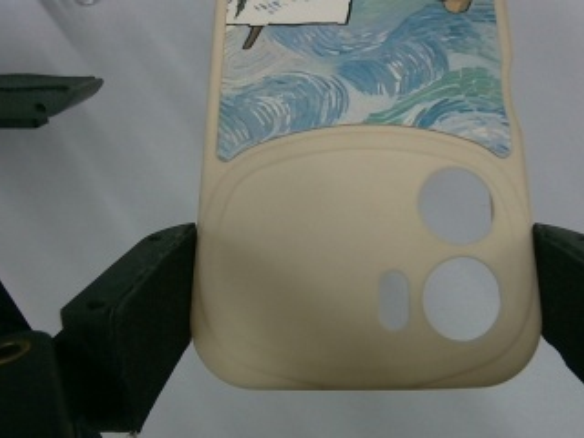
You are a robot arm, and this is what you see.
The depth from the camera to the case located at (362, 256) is 79 mm.
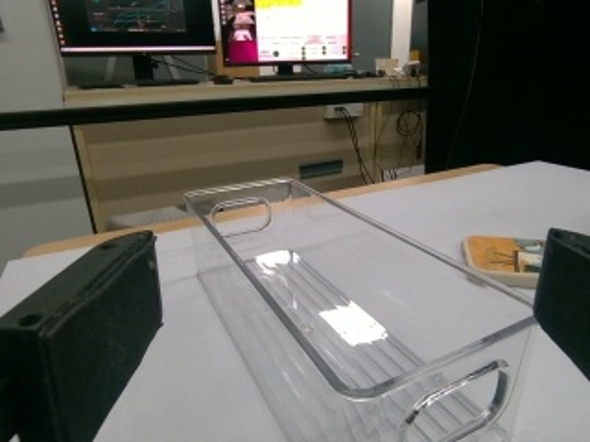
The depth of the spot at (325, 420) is 154 mm.
